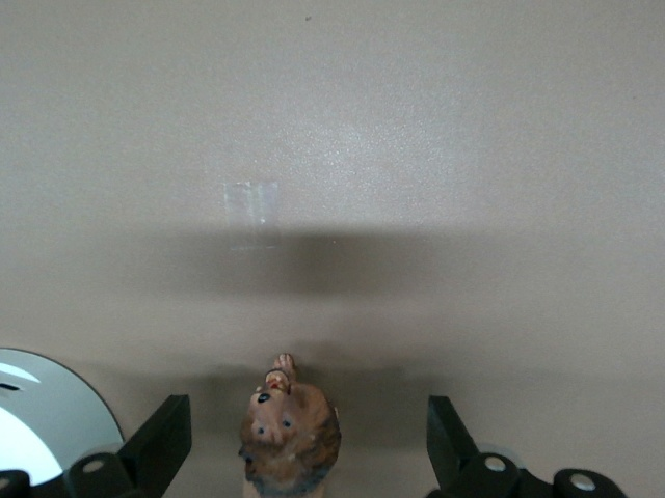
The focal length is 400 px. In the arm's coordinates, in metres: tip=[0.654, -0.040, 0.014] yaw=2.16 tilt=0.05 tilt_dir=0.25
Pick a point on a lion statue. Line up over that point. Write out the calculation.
Lion statue: pixel (288, 435)
Going straight down, the gripper lands at: (310, 405)
Gap right in the image: about -0.003 m
Gap up in the image: about 0.012 m (as if seen from straight overhead; perspective puts the point's pixel below the landing spot)
Image right, in the arm's axes = (cos(yaw), sin(yaw)) = (cos(2.16), sin(2.16)) = (-0.556, 0.831)
Image up, in the arm's axes = (-sin(yaw), cos(yaw)) = (-0.831, -0.556)
Move = gap right * image right + gap up * image up = -0.003 * (-0.556, 0.831) + 0.012 * (-0.831, -0.556) = (-0.008, -0.009) m
Goal = tip + move = (0.654, -0.040) + (-0.008, -0.009) = (0.646, -0.049) m
Length of the move = sqrt((-0.008)^2 + (-0.009)^2) = 0.012 m
Lined up already (within 0.02 m)? 0.012 < 0.02, so yes
